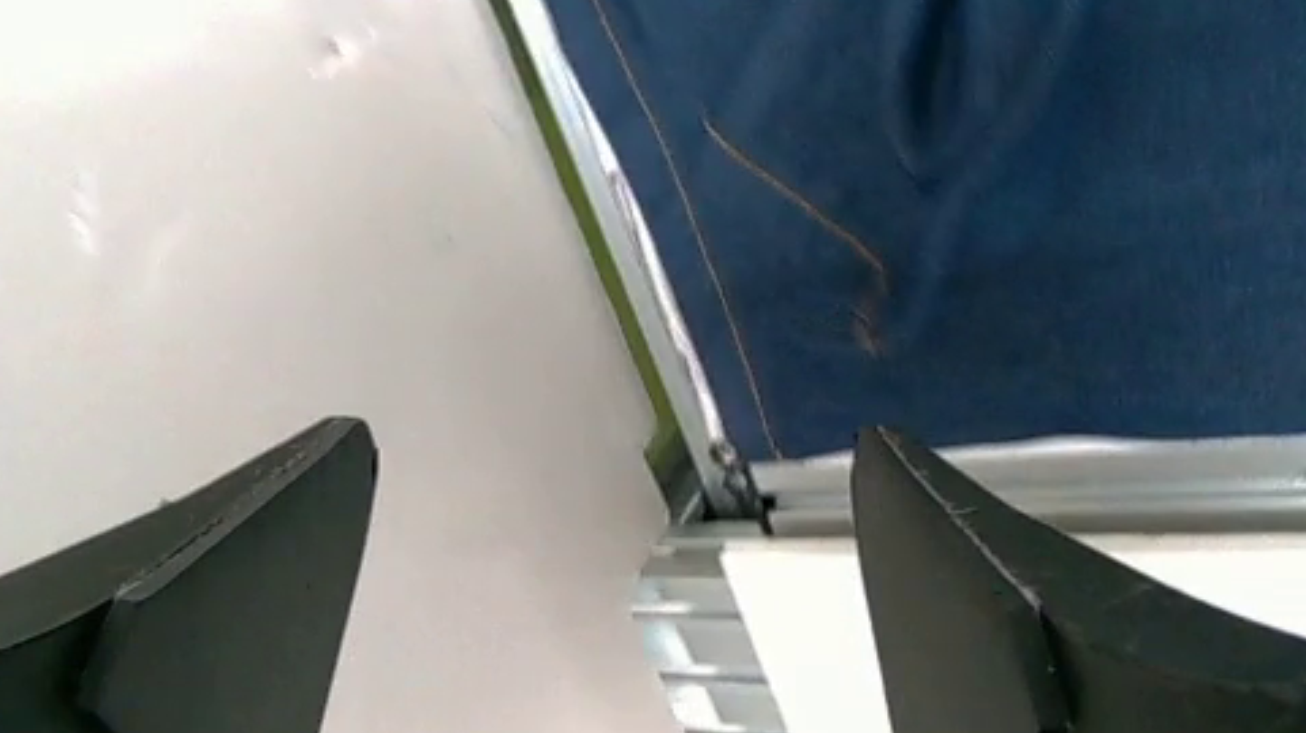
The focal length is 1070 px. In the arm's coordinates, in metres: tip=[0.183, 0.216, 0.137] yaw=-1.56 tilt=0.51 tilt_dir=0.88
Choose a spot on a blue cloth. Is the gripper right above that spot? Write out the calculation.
Blue cloth: pixel (1065, 80)
Where the gripper would land: (848, 125)
Gap right in the picture ≈ 0.045 m
Gap up in the picture ≈ 0.018 m
Picture right, in the arm's axes = (cos(yaw), sin(yaw)) = (cos(-1.56), sin(-1.56)) = (0.011, -1.000)
Picture up, in the arm's axes = (-sin(yaw), cos(yaw)) = (1.000, 0.011)
Move = gap right × picture right + gap up × picture up = 0.045 × (0.011, -1.000) + 0.018 × (1.000, 0.011) = (0.018, -0.045) m
Target = tip + move = (0.183, 0.216) + (0.018, -0.045) = (0.201, 0.171) m
Distance to move = √(0.018² + (-0.045)²) = 0.048 m
Lined up (within 0.02 m)? 0.048 ≥ 0.02, so no
